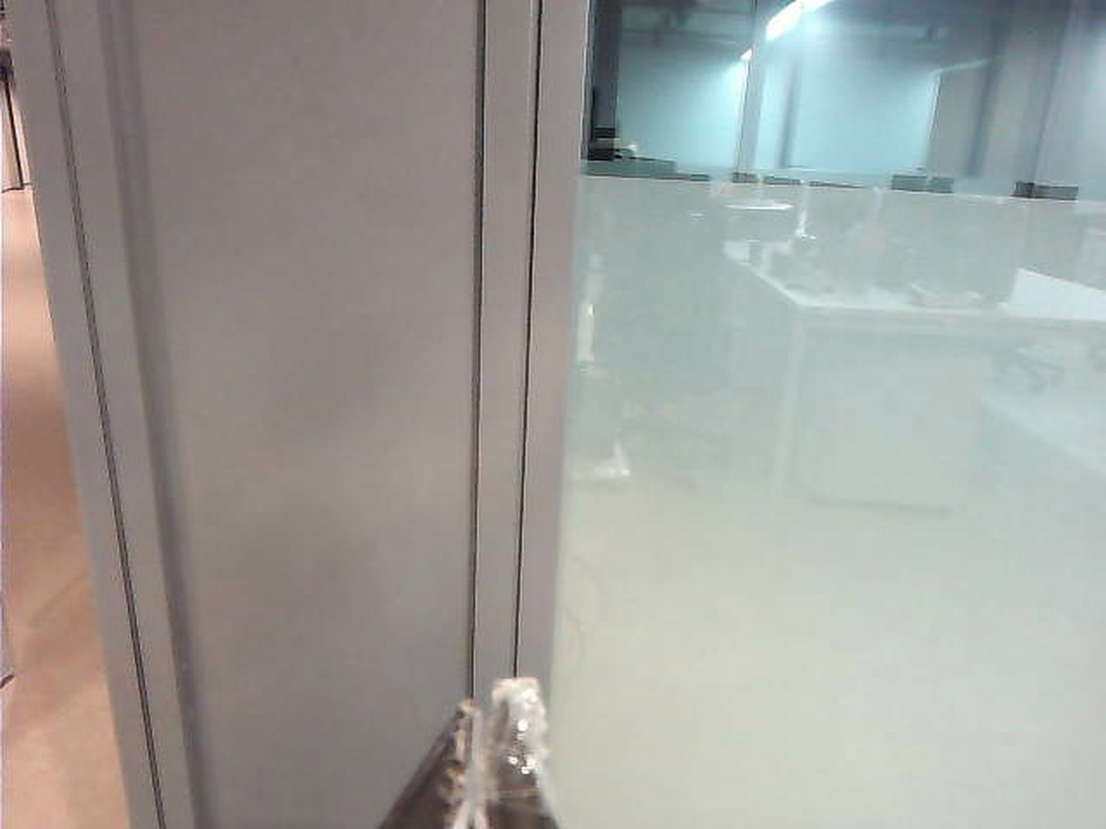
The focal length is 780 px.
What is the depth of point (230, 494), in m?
0.499
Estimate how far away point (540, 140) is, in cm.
42.3
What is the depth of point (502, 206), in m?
0.435
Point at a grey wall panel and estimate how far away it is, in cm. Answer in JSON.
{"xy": [292, 396], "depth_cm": 47.9}
